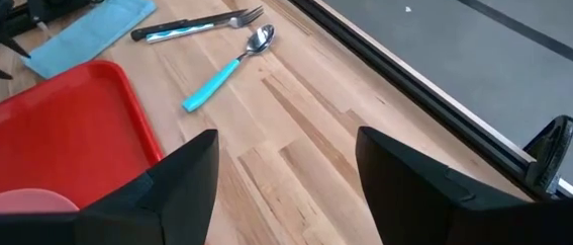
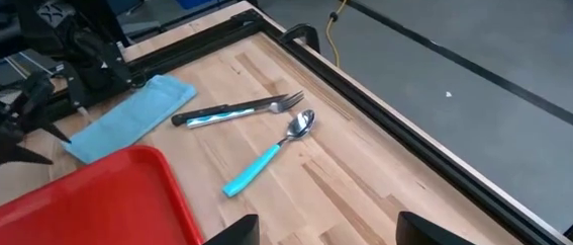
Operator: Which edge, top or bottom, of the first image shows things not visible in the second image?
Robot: bottom
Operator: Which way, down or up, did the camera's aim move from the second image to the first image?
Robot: down
